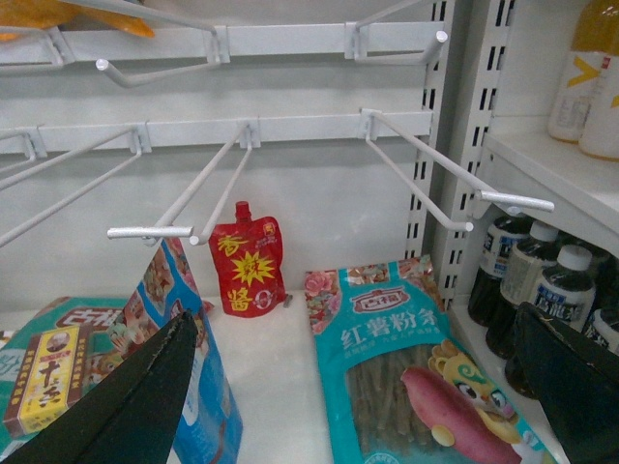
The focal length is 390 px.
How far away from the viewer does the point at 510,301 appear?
51.9 centimetres

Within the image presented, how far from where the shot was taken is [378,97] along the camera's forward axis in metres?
0.481

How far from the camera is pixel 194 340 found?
104mm

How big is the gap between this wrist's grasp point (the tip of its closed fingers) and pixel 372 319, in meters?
0.411

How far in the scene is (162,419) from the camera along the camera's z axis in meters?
0.082

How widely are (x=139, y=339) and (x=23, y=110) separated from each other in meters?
0.361

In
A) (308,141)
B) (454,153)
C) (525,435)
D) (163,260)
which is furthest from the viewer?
(454,153)

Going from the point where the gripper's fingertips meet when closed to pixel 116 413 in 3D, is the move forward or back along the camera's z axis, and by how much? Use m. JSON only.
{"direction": "back", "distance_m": 0.033}

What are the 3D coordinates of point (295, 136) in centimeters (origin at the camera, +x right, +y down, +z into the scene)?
(-2.8, -12.8, 47.0)

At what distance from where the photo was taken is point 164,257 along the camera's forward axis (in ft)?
1.038

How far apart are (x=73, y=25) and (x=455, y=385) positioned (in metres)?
0.547

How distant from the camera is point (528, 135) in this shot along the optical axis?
0.506 m

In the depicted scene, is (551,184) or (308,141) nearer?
(551,184)

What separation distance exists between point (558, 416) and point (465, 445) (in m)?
0.314

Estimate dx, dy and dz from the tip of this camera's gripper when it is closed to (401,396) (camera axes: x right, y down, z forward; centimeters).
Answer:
(7.6, 13.5, 29.8)

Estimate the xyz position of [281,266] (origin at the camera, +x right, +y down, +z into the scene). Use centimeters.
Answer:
(-5.6, 3.6, 59.8)

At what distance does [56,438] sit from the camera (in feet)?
0.204

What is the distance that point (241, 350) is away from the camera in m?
0.513

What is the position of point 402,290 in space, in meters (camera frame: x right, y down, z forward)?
(0.117, 0.067, 0.542)

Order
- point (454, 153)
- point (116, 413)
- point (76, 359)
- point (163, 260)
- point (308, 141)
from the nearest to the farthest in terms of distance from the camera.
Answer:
1. point (116, 413)
2. point (163, 260)
3. point (76, 359)
4. point (308, 141)
5. point (454, 153)

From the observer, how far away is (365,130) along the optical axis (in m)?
0.472

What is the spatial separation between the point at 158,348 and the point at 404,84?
1.557ft

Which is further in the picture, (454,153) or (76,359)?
(454,153)

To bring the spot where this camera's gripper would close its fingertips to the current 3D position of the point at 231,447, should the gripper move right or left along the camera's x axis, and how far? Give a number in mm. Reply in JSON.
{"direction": "left", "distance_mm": 92}

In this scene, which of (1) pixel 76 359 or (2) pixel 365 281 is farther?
(2) pixel 365 281

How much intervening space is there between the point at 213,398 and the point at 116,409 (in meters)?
0.314

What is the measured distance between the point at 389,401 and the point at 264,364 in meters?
0.168
